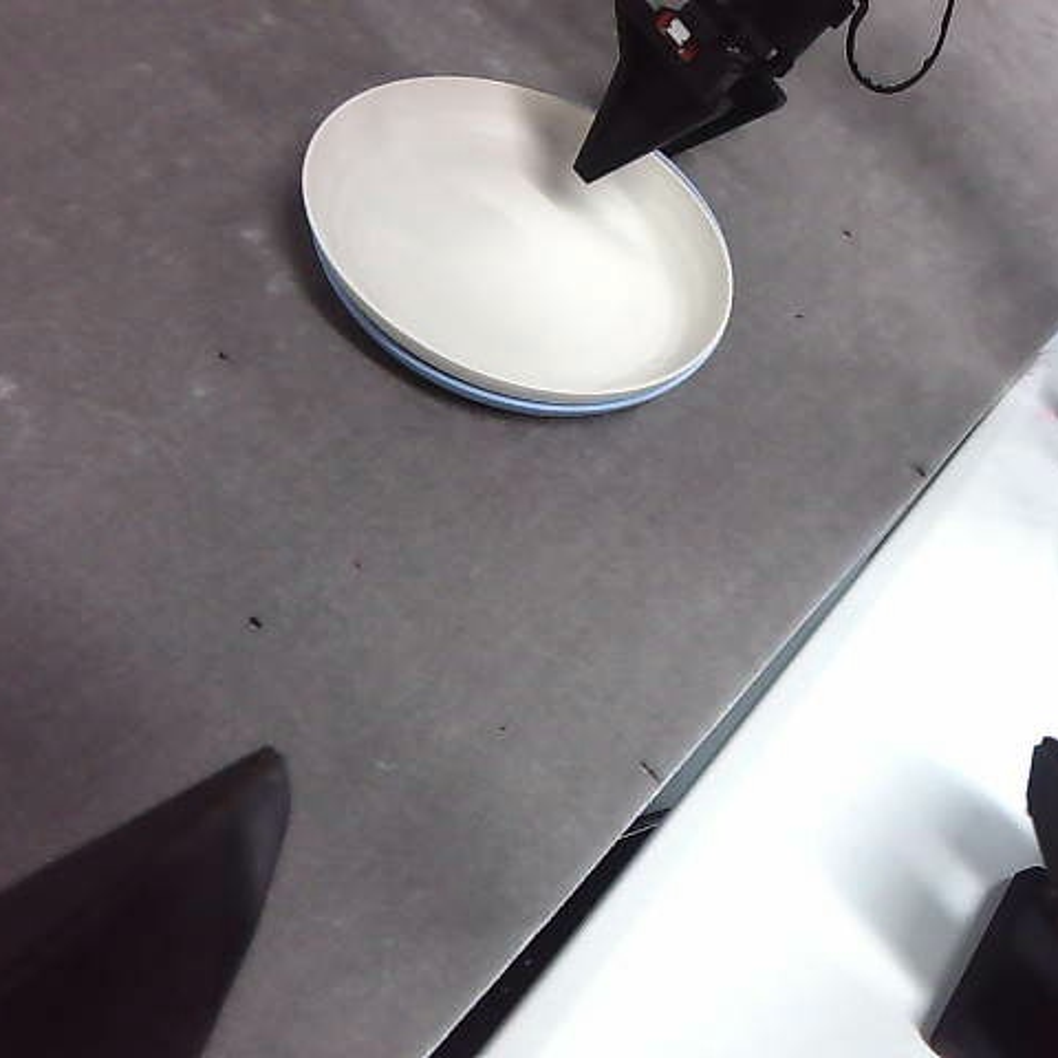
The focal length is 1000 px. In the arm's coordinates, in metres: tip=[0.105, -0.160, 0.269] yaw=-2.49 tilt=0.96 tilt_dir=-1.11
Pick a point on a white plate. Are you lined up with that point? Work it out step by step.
White plate: pixel (541, 285)
Where the gripper would land if it went straight down: (466, 1030)
Offset right in the picture ~ 0.000 m
Offset up in the picture ~ 0.320 m
Picture right, in the arm's axes = (cos(yaw), sin(yaw)) = (cos(-2.49), sin(-2.49)) = (-0.795, -0.606)
Picture up, in the arm's axes = (-sin(yaw), cos(yaw)) = (0.606, -0.795)
Move = offset right * picture right + offset up * picture up = 0.000 * (-0.795, -0.606) + 0.320 * (0.606, -0.795) = (0.194, -0.254) m
Goal = tip + move = (0.105, -0.160) + (0.194, -0.254) = (0.299, -0.414) m
Distance to move = sqrt(0.194**2 + (-0.254)**2) = 0.320 m
Lined up (within 0.02 m)? 0.320 >= 0.02, so no
